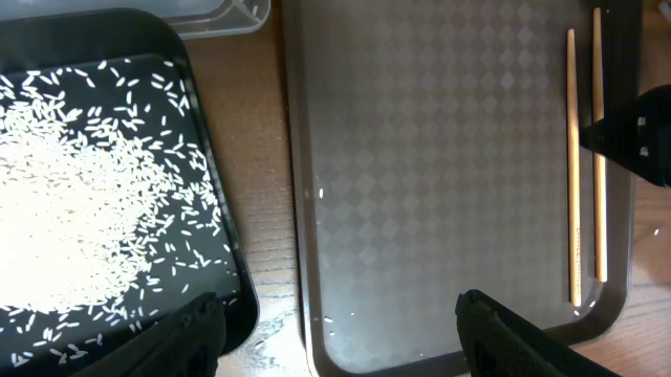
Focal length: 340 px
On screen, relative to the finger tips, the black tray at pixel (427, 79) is higher.
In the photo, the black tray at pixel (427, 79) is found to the right of the gripper.
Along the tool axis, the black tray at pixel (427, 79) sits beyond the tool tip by 7.5 inches.
